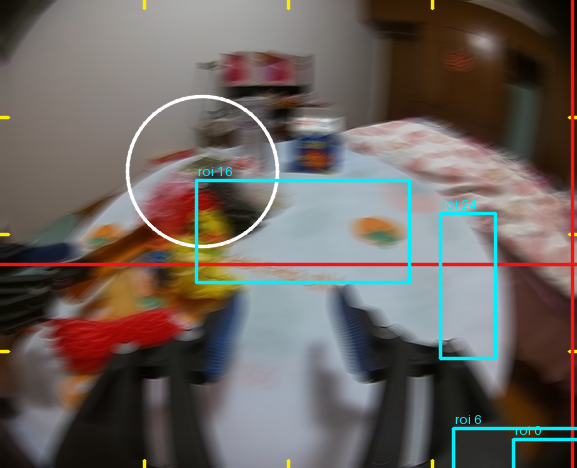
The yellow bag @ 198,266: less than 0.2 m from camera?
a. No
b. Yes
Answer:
b
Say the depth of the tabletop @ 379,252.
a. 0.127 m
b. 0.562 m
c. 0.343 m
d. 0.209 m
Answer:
d
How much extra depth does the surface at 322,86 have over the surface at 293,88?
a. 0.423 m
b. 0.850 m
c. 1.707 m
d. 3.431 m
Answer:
a
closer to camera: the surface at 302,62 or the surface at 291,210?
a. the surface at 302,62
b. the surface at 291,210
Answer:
b
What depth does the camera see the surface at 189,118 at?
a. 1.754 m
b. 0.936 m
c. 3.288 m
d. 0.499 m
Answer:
a
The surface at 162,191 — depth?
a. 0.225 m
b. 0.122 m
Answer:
a
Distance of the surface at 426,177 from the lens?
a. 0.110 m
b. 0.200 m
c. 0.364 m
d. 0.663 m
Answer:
d
